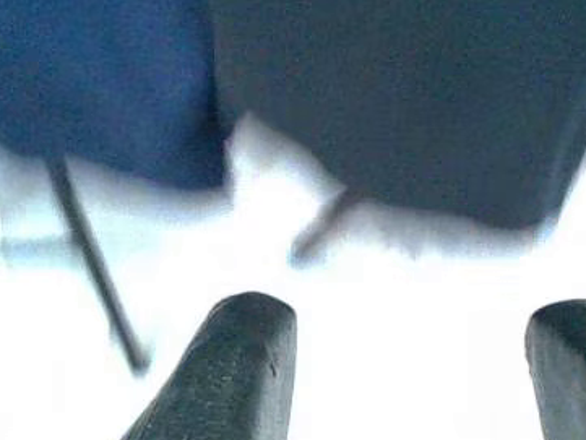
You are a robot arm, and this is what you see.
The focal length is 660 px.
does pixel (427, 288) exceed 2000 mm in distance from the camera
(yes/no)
no
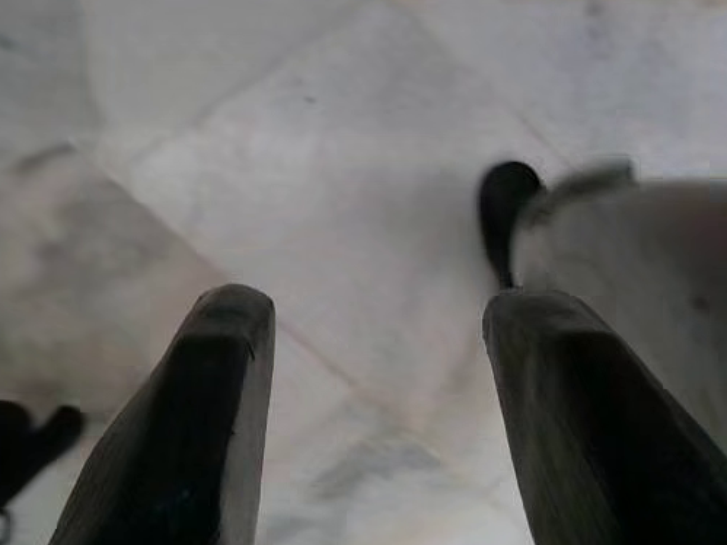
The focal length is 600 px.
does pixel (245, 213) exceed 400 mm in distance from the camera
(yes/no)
yes
